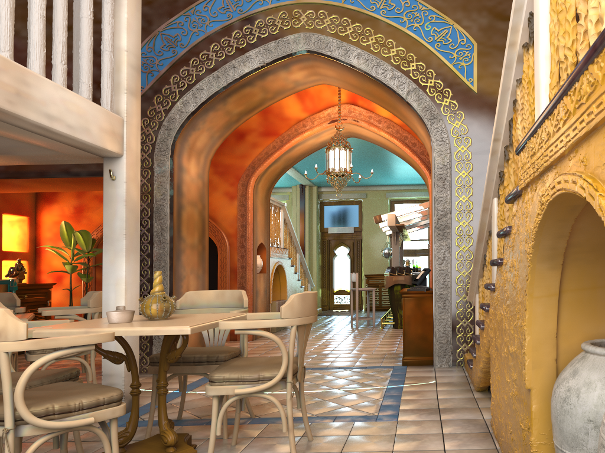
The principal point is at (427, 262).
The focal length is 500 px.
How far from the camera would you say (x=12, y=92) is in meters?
3.52

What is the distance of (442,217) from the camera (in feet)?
22.5

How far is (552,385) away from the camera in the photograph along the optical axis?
2.59m

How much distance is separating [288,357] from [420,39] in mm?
5277

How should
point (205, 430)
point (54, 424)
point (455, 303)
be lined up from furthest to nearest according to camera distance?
point (455, 303) → point (205, 430) → point (54, 424)

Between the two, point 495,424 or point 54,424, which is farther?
point 495,424

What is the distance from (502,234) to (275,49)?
5.23 m

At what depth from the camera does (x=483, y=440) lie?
12.5ft

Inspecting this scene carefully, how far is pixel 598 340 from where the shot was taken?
8.11ft

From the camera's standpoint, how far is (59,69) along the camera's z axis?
404cm

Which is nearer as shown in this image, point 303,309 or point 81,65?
point 303,309

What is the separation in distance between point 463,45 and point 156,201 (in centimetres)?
468

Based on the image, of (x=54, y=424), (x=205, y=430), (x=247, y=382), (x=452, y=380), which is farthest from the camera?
(x=452, y=380)

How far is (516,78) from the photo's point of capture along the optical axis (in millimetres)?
3263

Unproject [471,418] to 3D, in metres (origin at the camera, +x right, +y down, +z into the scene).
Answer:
(0.44, 1.37, 4.41)

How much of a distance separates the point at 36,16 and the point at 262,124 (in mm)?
6431

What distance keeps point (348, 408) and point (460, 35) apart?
5172mm

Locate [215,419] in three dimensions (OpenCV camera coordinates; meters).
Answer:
(-1.33, 1.02, 3.26)

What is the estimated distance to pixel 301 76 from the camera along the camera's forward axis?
767 cm

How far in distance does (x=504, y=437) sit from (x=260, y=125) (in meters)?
8.74

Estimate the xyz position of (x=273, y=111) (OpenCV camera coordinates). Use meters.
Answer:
(-3.06, -3.02, 10.07)

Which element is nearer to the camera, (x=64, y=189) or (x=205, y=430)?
(x=205, y=430)

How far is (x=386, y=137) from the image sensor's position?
33.3ft
